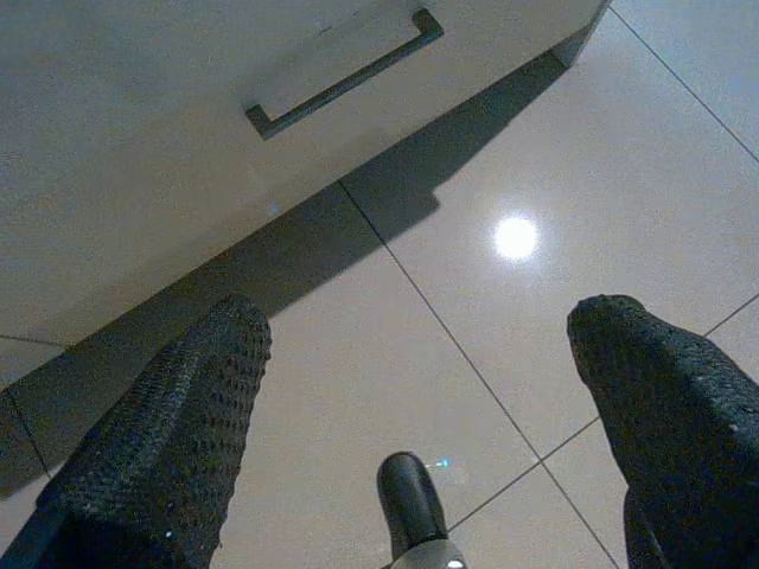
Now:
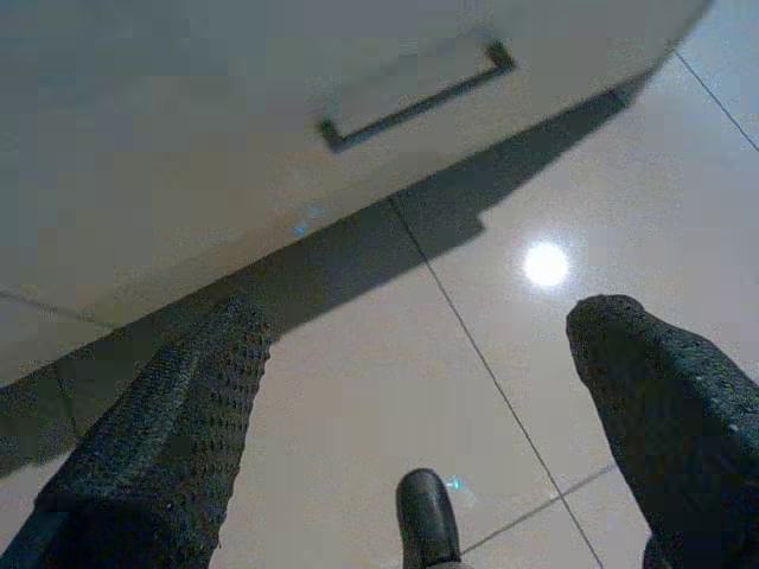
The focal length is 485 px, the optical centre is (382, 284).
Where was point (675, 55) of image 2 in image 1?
[610, 9]
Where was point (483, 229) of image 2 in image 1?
[438, 206]
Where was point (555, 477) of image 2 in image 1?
[534, 444]
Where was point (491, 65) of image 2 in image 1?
[418, 32]
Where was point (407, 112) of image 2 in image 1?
[334, 88]
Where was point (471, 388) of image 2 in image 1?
[442, 364]
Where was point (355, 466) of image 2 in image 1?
[333, 456]
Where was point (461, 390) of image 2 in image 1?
[432, 368]
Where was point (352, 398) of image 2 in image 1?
[324, 389]
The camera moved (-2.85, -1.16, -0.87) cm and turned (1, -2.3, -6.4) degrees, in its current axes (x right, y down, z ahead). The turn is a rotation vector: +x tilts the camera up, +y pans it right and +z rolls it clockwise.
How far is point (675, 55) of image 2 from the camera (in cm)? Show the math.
Match in image 1: (610, 9)
Lens distortion: small
Without the rotation = (610, 9) rotated by (-1, 2.3, 6.4) degrees = (661, 43)
Parallax in x = 661 - 675 = -14 px
Pixels from centre = 661 - 382 = 279 px
Depth = (focal length × move right - pixels from centre × move ahead) / parallax = (485 × (-2.85) - 279 × (-0.87)) / (-14) = (-1382.25 - (-242.73)) / (-14) = -1139.52 / (-14) = 81.4 cm
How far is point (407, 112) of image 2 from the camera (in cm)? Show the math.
Match in image 1: (334, 88)
Lens distortion: small
Without the rotation = (334, 88) rotated by (-1, 2.3, 6.4) degrees = (375, 95)
Parallax in x = 375 - 407 = -32 px
Pixels from centre = 375 - 382 = -7 px
Depth = (focal length × move right - pixels from centre × move ahead) / parallax = (485 × (-2.85) - (-7) × (-0.87)) / (-32) = (-1382.25 - 6.09) / (-32) = -1388.34 / (-32) = 43.4 cm
